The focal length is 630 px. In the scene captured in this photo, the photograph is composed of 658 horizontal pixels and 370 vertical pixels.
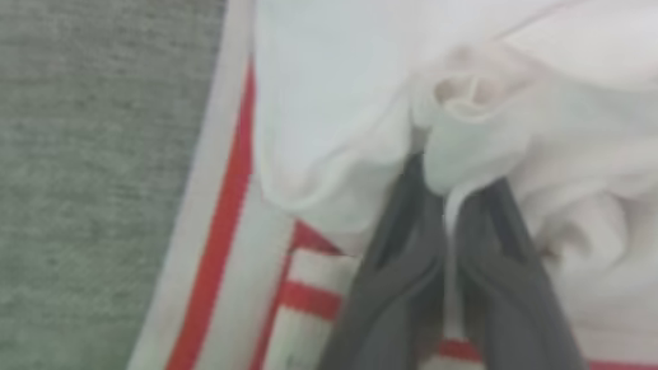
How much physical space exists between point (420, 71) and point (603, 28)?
0.035 meters

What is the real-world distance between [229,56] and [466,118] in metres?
0.038

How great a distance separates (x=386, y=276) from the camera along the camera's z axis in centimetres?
7.9

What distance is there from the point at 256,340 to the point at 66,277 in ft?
0.088

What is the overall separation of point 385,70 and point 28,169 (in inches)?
2.03

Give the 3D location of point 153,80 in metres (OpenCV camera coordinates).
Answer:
(-0.025, -0.016, 0.098)

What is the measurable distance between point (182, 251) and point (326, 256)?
0.020 m

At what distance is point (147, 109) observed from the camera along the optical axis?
98 mm

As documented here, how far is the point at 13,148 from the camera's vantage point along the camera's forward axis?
0.096m

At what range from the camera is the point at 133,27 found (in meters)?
0.098

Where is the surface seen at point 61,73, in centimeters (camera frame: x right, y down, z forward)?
(-3.6, -1.6, 9.6)

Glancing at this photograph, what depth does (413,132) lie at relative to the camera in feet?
0.327

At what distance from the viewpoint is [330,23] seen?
0.100m

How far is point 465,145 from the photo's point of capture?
0.090 meters

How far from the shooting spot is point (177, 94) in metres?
0.099

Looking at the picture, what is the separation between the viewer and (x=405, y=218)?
0.291 ft

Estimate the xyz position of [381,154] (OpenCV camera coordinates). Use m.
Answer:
(0.008, -0.005, 0.098)
